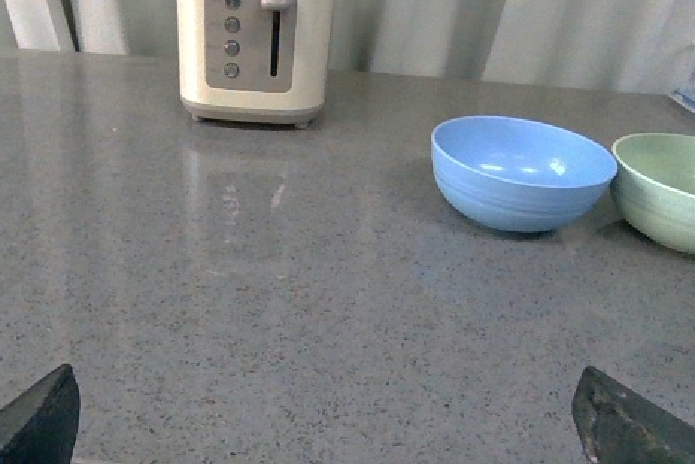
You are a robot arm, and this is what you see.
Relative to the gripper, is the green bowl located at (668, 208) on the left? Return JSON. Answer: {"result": false}
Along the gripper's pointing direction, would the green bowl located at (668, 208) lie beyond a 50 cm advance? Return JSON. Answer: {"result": false}
